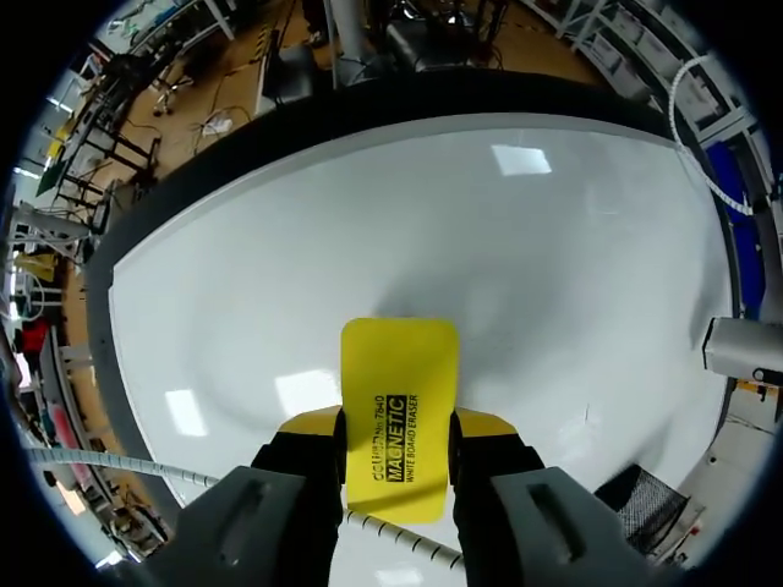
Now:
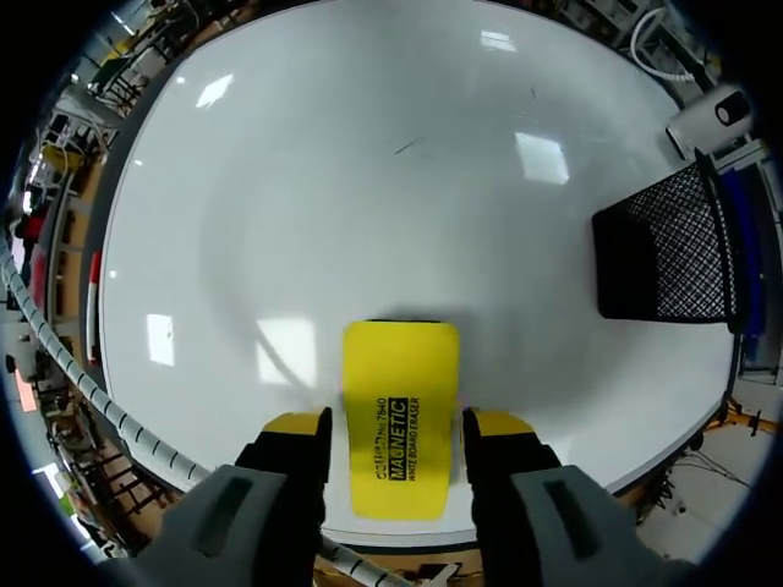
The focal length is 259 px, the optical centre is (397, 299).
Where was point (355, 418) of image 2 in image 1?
moved
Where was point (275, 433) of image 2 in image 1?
on the gripper
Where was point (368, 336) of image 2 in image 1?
moved
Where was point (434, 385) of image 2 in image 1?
moved
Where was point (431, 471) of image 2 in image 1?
moved
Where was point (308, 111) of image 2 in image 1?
hidden
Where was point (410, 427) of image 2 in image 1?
moved
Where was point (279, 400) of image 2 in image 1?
out of view
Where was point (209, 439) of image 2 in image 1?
out of view
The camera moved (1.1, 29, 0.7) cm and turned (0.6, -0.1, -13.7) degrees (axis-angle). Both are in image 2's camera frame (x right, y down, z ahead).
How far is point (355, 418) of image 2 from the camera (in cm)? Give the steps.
In image 1: it moved, so can't triangulate
Estimated depth ≈ 9.1 cm
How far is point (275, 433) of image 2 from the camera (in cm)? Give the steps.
In image 1: it moves with the camera, so can't triangulate
Estimated depth ≈ 7.5 cm
